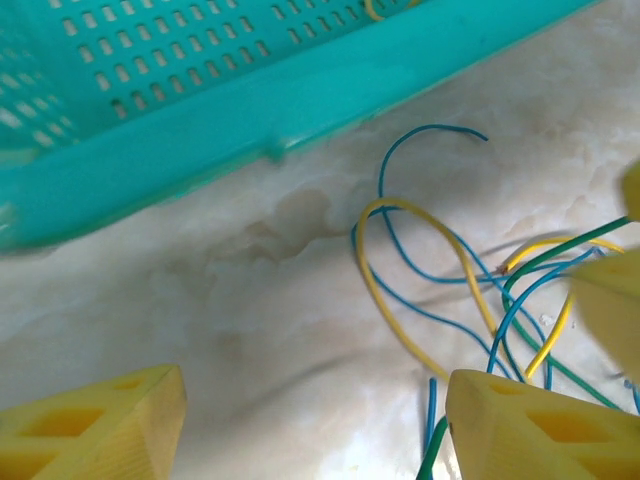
* **the teal basket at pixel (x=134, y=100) sideways distance from gripper:** left by 3.1 in
* **gripper advance needed to reach the teal basket:** 4.3 in
